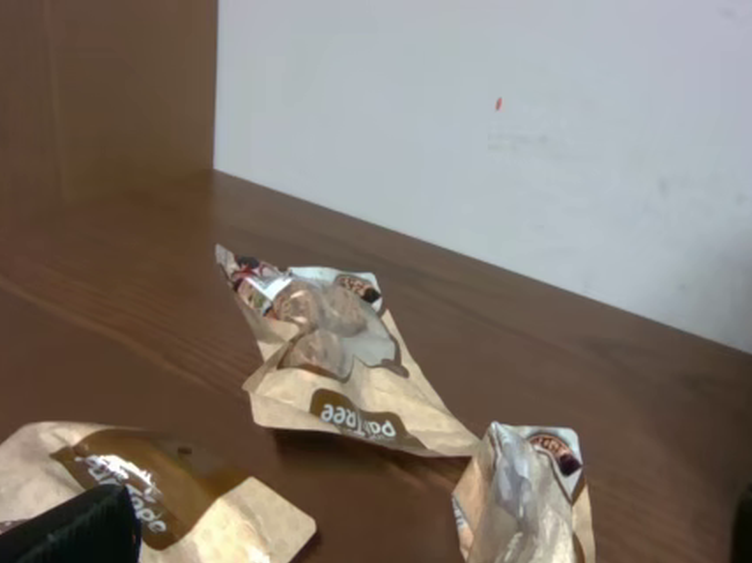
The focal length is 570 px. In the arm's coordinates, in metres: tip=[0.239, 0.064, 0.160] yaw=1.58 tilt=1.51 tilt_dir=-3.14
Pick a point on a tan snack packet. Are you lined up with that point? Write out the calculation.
Tan snack packet: at (339, 384)
Spot straight below the gripper: below the image
Offset right in the image ≈ -0.017 m
Offset up in the image ≈ 0.221 m
Image right, in the arm's axes = (cos(yaw), sin(yaw)) = (cos(1.58), sin(1.58)) = (-0.009, 1.000)
Image up, in the arm's axes = (-sin(yaw), cos(yaw)) = (-1.000, -0.009)
Move = offset right · image right + offset up · image up = -0.017 · (-0.009, 1.000) + 0.221 · (-1.000, -0.009) = (-0.221, -0.019) m
New position = tip + move = (0.239, 0.064) + (-0.221, -0.019) = (0.018, 0.045) m
Distance to move = √((-0.221)² + (-0.019)²) = 0.222 m
Lined up (within 0.02 m)? 0.222 ≥ 0.02, so no
